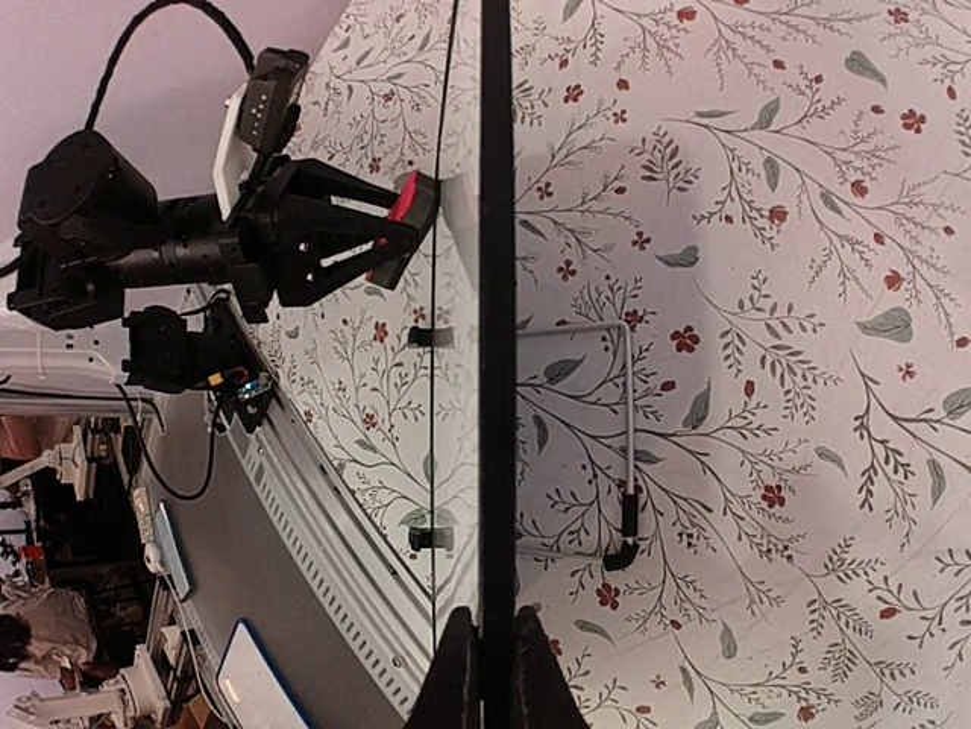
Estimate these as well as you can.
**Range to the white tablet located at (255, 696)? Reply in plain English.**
21.4 inches or so.

